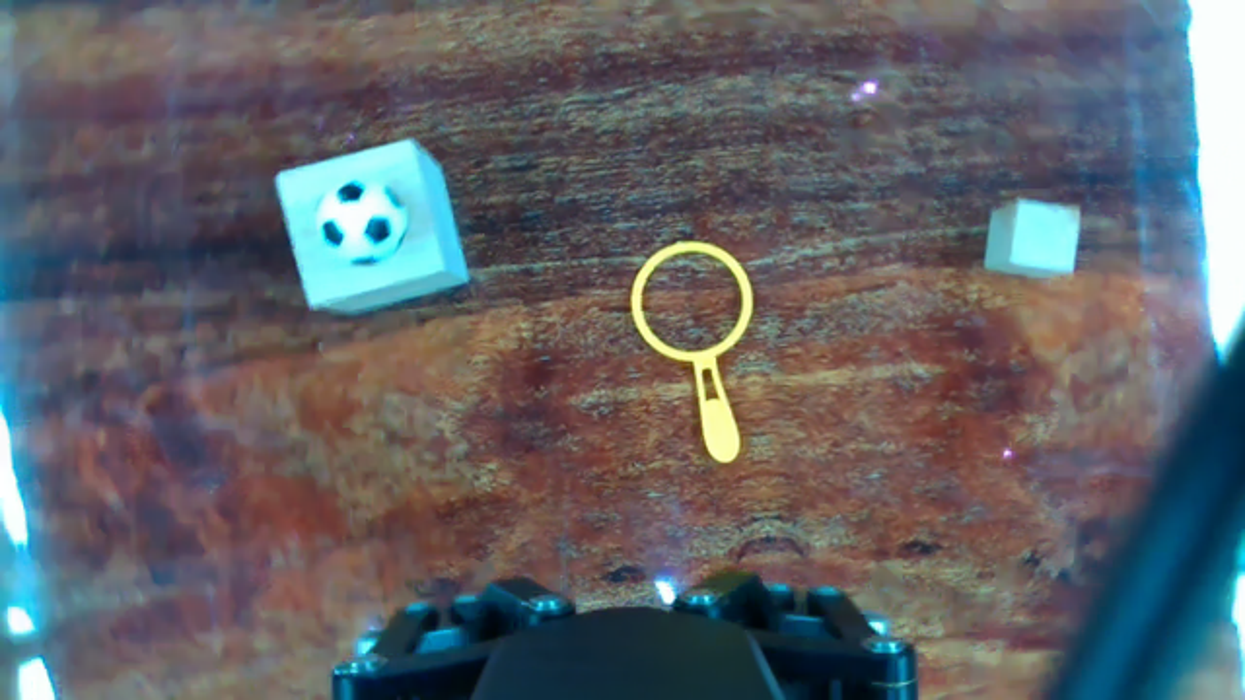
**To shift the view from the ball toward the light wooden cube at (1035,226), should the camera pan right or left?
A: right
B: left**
A

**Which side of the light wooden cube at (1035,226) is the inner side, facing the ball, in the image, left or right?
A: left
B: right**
A

